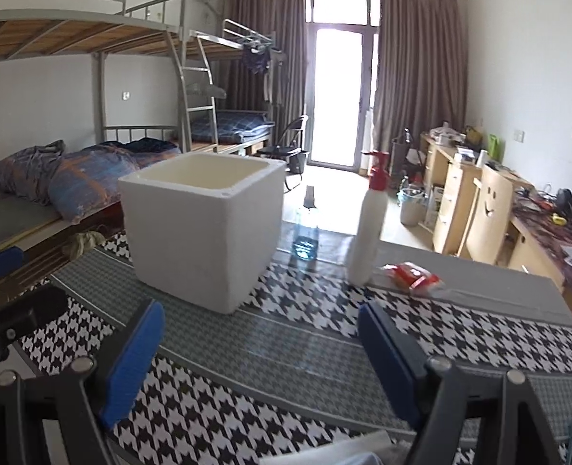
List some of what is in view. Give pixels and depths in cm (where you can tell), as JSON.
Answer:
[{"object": "houndstooth tablecloth", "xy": [212, 417], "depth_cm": 22.8}, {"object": "small red packet", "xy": [414, 275], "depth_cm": 42.2}, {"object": "clear blue bottle", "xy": [305, 234]}, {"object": "white foam box", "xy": [207, 230], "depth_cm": 30.6}]

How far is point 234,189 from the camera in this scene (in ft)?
1.00

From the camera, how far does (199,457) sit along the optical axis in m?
0.19

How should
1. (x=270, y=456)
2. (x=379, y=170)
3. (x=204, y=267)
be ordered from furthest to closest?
(x=379, y=170)
(x=204, y=267)
(x=270, y=456)

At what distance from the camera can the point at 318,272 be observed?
0.46 m

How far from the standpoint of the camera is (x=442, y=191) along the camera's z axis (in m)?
2.30

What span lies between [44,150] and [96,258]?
188.2cm

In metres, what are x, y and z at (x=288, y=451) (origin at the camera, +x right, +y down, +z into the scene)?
(0.007, 0.190, 0.205)

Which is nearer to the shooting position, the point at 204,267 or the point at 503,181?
the point at 204,267

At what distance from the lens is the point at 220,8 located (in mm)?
3246

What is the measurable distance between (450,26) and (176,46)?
321.3cm

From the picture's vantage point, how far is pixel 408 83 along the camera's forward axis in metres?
3.08

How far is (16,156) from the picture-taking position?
1.36 m

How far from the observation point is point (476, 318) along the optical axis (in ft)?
1.20

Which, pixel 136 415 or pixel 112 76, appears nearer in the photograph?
pixel 136 415

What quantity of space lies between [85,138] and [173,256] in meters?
2.51

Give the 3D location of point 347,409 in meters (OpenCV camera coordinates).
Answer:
(0.064, 0.173, 0.248)

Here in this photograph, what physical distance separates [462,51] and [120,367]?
411.8 cm
